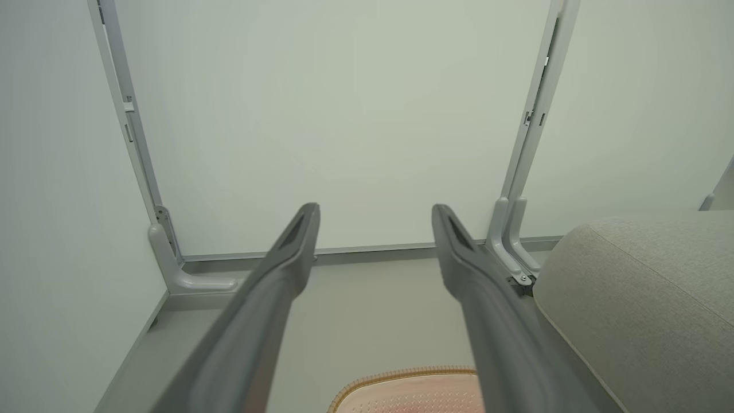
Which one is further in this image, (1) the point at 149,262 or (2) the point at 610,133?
(2) the point at 610,133

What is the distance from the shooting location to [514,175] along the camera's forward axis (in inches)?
33.14

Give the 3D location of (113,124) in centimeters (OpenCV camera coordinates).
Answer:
(-44.7, -12.9, 47.5)

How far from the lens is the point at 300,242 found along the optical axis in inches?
3.27

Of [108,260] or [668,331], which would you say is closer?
[668,331]

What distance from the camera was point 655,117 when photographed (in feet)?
2.731

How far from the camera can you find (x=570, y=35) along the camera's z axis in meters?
0.687

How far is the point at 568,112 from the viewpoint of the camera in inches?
30.66

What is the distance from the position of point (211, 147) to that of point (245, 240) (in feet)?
0.873

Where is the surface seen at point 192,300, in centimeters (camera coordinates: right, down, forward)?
(-45.4, 26.9, 71.9)

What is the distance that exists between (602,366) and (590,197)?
644 millimetres

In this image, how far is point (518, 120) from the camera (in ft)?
2.508

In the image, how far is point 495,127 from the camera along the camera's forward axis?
76.2 cm

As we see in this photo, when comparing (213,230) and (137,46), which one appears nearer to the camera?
(137,46)

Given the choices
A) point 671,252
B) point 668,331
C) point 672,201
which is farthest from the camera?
point 672,201

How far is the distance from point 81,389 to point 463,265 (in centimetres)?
61.1

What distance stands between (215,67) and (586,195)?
44.78 inches

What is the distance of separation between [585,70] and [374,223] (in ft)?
2.327

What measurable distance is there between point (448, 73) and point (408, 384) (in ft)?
2.160

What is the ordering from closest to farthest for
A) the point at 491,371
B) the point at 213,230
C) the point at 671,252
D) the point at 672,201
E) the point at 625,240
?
the point at 491,371 < the point at 671,252 < the point at 625,240 < the point at 213,230 < the point at 672,201

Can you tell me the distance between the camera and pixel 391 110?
0.694 meters

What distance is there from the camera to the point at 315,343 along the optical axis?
25.28 inches

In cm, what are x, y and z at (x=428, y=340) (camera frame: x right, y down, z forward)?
(14.6, 34.1, 66.4)
